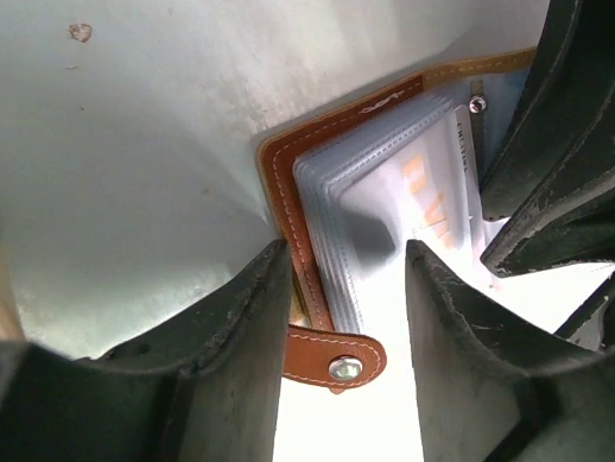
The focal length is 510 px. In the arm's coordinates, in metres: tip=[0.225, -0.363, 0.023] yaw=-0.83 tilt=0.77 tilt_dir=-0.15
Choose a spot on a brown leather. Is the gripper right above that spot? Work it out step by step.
Brown leather: pixel (310, 358)
Where the gripper would land: (347, 249)
Offset right in the picture ~ -0.018 m
Offset up in the picture ~ -0.027 m
Picture right, in the arm's axes = (cos(yaw), sin(yaw)) = (cos(-0.83), sin(-0.83)) = (0.675, -0.738)
Picture up, in the arm's axes = (-sin(yaw), cos(yaw)) = (0.738, 0.675)
Move = offset right * picture right + offset up * picture up = -0.018 * (0.675, -0.738) + (-0.027) * (0.738, 0.675) = (-0.032, -0.005) m
New position = tip + move = (0.225, -0.363) + (-0.032, -0.005) = (0.193, -0.368) m
Length of the move = sqrt((-0.032)**2 + (-0.005)**2) = 0.032 m
Lined up (within 0.02 m)? 0.032 >= 0.02, so no
